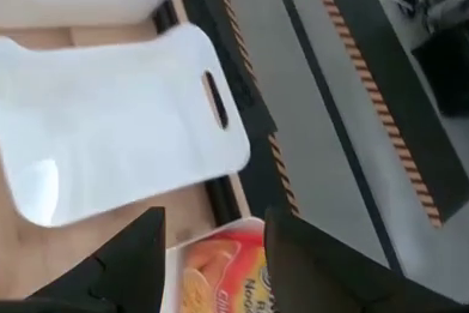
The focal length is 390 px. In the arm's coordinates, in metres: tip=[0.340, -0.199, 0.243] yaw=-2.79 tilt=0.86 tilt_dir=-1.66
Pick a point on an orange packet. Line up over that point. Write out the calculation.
Orange packet: pixel (218, 301)
Where the gripper would land: (59, 286)
Gap right in the image ~ 0.120 m
Gap up in the image ~ -0.011 m
Image right, in the arm's axes = (cos(yaw), sin(yaw)) = (cos(-2.79), sin(-2.79)) = (-0.939, -0.344)
Image up, in the arm's axes = (-sin(yaw), cos(yaw)) = (0.344, -0.939)
Move = gap right * image right + gap up * image up = 0.120 * (-0.939, -0.344) + (-0.011) * (0.344, -0.939) = (-0.116, -0.031) m
Goal = tip + move = (0.340, -0.199) + (-0.116, -0.031) = (0.224, -0.230) m
Distance to move = sqrt((-0.116)**2 + (-0.031)**2) = 0.120 m
Lined up to begin with (within 0.02 m)? 0.120 >= 0.02, so no
